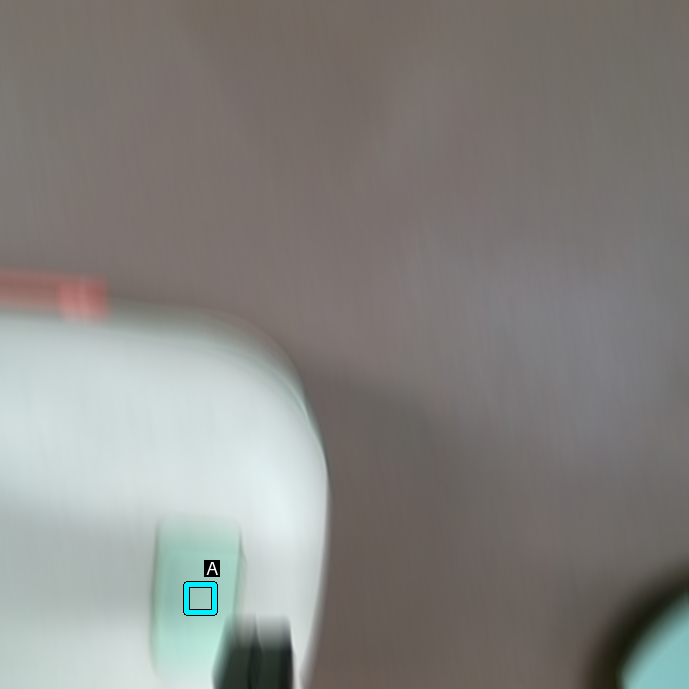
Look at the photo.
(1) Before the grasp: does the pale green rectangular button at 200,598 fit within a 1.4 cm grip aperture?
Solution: No
